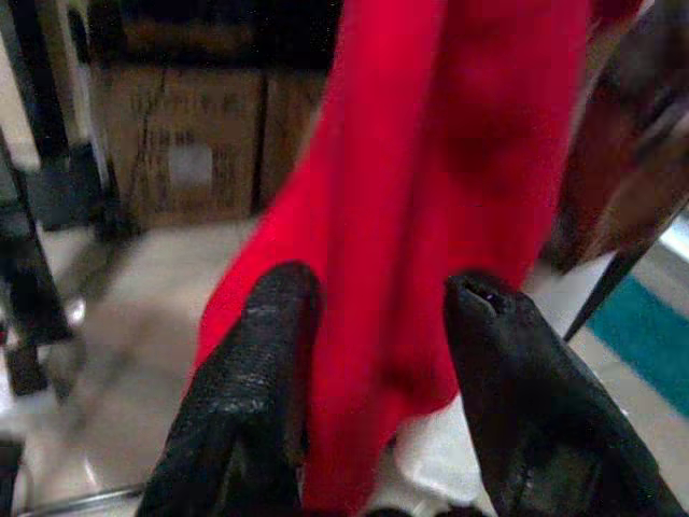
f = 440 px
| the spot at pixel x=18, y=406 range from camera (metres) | 0.709 |
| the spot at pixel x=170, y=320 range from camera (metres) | 0.908 |
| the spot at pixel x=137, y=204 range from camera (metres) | 1.025 |
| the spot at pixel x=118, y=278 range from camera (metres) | 0.957 |
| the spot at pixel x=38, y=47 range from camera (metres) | 1.016 |
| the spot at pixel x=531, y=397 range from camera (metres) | 0.064 |
